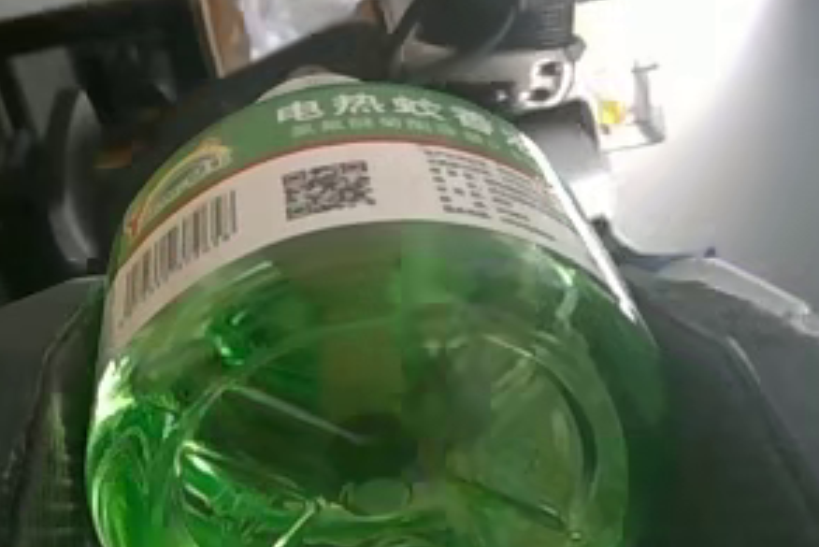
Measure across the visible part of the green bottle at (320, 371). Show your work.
Real span ≈ 4.0 cm
Edges: (104, 344), (661, 414)
Apparent span = √((661 - 104)² + (414 - 344)²) = 561 px
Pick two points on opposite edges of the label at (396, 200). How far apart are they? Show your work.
Real span ≈ 3.7 cm
Edges: (121, 228), (559, 185)
Apparent span = √((559 - 121)² + (228 - 185)²) = 440 px
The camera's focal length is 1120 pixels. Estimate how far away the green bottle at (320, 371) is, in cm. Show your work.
Distance from the camera = focal length × real span / apparent span = 1120 × 4.0 / 561 = 8.0 cm
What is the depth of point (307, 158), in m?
0.08
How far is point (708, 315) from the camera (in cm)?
8.0
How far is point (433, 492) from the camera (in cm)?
8.5
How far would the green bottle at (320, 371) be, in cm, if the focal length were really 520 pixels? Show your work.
Distance from the camera = focal length × real span / apparent span = 520 × 4.0 / 561 = 3.7 cm
